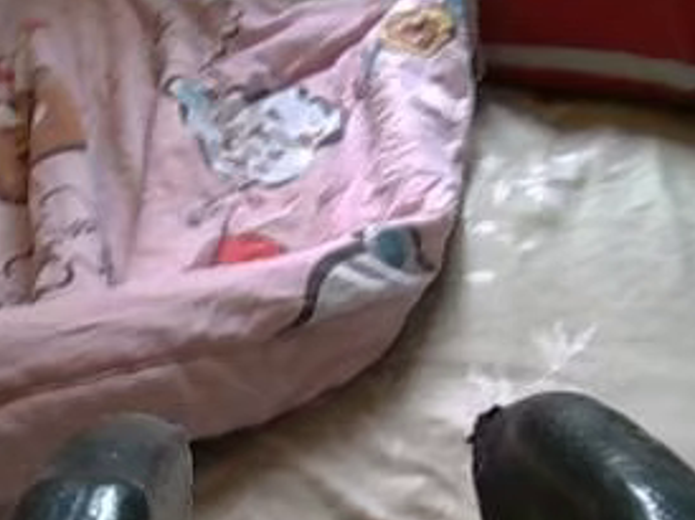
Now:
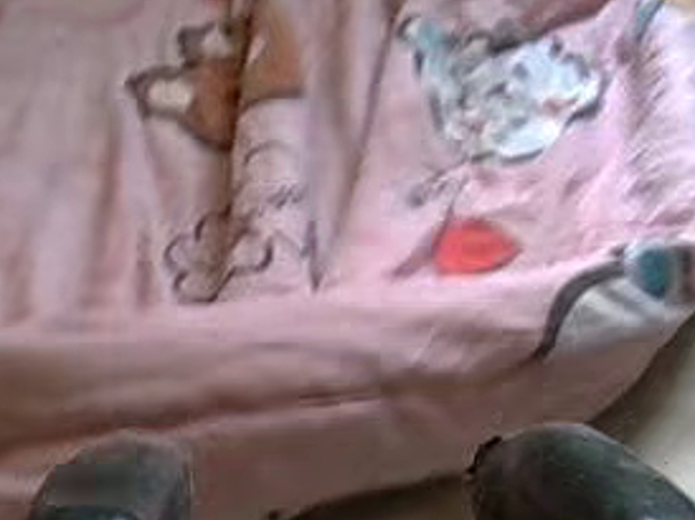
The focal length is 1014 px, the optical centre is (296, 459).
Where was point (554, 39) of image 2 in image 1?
[300, 86]
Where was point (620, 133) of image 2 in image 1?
[362, 154]
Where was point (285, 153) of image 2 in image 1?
[75, 193]
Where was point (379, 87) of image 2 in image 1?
[152, 135]
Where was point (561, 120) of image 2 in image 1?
[311, 148]
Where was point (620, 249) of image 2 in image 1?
[360, 232]
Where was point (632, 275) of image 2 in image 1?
[373, 250]
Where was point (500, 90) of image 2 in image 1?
[258, 130]
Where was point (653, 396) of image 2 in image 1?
[409, 351]
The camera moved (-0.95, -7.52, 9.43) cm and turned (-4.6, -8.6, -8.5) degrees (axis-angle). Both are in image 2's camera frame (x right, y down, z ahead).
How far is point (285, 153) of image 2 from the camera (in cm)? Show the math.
In image 1: (75, 193)
Lens distortion: small
Corrected for the turn = (75, 193) rotated by (4.6, 8.6, 8.5) degrees = (274, 91)
Disparity in y = 91 - 153 = -62 px
Pixels from centre = 91 - 459 = -368 px
Depth = (focal length * move down - pixels from centre * move ahead) / disparity = (1014 * (-7.52) - (-368) * 9.43) / (-62) = (-7625.28 - (-3470.24)) / (-62) = -4155.04 / (-62) = 67.0 cm
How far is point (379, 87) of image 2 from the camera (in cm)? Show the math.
In image 1: (152, 135)
Lens distortion: small
Corrected for the turn = (152, 135) rotated by (4.6, 8.6, 8.5) degrees = (359, 38)
Disparity in y = 38 - 87 = -49 px
Pixels from centre = 38 - 459 = -421 px
Depth = (focal length * move down - pixels from centre * move ahead) / disparity = (1014 * (-7.52) - (-421) * 9.43) / (-49) = (-7625.28 - (-3970.03)) / (-49) = -3655.25 / (-49) = 74.6 cm
